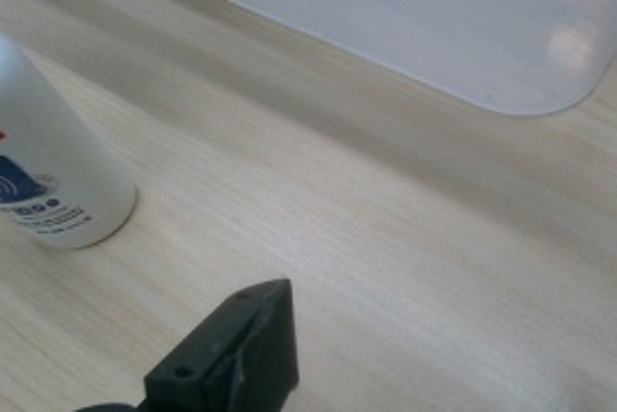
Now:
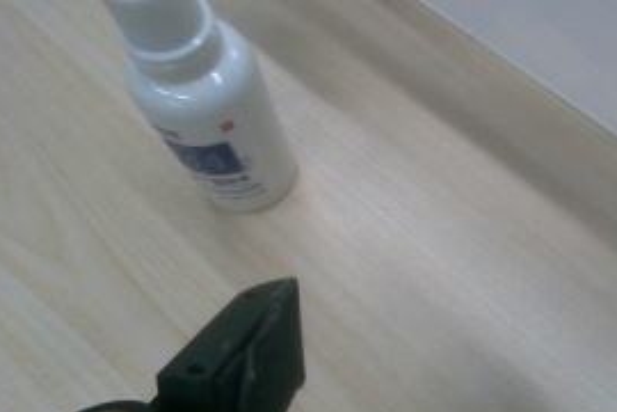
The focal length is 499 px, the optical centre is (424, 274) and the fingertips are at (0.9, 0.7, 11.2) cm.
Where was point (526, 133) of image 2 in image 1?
[386, 121]
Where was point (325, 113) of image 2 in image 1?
[170, 135]
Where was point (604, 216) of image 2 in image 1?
[479, 188]
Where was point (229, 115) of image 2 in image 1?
out of view
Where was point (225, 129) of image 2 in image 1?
out of view
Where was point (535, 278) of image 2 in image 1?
[409, 265]
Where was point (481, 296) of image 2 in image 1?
[348, 295]
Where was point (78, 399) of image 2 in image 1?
out of view
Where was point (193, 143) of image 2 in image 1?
out of view
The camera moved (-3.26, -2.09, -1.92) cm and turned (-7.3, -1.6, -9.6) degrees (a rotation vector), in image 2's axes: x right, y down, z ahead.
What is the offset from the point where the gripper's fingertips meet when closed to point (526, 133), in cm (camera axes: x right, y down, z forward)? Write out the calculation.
Match in image 1: (386, 121)
Lens distortion: small
Without the rotation = (386, 121) rotated by (7.3, 1.6, 9.6) degrees = (431, 45)
Parallax in x = 431 − 526 = -95 px
Pixels from centre = 431 − 424 = 7 px
Depth = (focal length × move right − pixels from centre × move ahead) ÷ parallax = (499 × (-3.26) − 7 × (-1.92)) ÷ (-95) = (-1626.74 − (-13.44)) ÷ (-95) = -1613.3 ÷ (-95) = 17.0 cm
Right of the camera = (x − centre x) × depth ÷ focal length = (526 − 424) × 17.0 ÷ 499 = 3.5 cm
Down from the camera = (y − centre y) × depth ÷ focal length = (133 − 274) × 17.0 ÷ 499 = -4.8 cm
Offset = (right, down, depth) − fingertips = (3.5, -4.8, 17.0) − (0.9, 0.7, 11.2) = (2.6, -5.5, 5.8) cm
If I closed now, would that point be between the fingertips? no
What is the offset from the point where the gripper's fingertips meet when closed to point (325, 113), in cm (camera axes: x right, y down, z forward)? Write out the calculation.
Match in image 1: (170, 135)
Lens distortion: small
Without the rotation = (170, 135) rotated by (7.3, 1.6, 9.6) degrees = (208, 25)
Parallax in x = 208 − 325 = -117 px
Pixels from centre = 208 − 424 = -216 px
Depth = (focal length × move right − pixels from centre × move ahead) ÷ parallax = (499 × (-3.26) − (-216) × (-1.92)) ÷ (-117) = (-1626.74 − 414.72) ÷ (-117) = -2041.46 ÷ (-117) = 17.4 cm
Right of the camera = (x − centre x) × depth ÷ focal length = (325 − 424) × 17.4 ÷ 499 = -3.5 cm
Down from the camera = (y − centre y) × depth ÷ focal length = (113 − 274) × 17.4 ÷ 499 = -5.6 cm
Offset = (right, down, depth) − fingertips = (-3.5, -5.6, 17.4) − (0.9, 0.7, 11.2) = (-4.4, -6.3, 6.2) cm
If I closed now, would that point be between the fingertips? no
